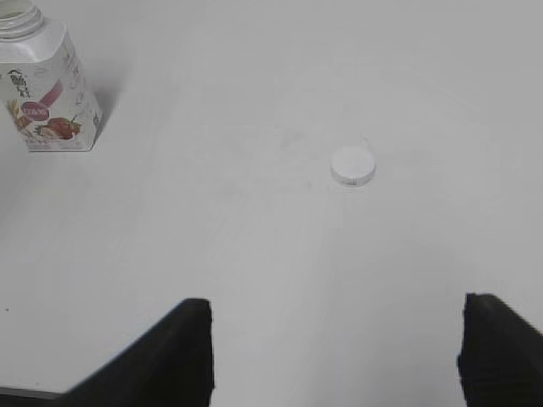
The left/right gap between the gripper fingers and the bottle at (46, 90) measures 22 centimeters to the left.
To line up with the cap at (352, 166), the gripper must shift right.
The range from the camera to the bottle at (46, 90) is 40 centimeters.
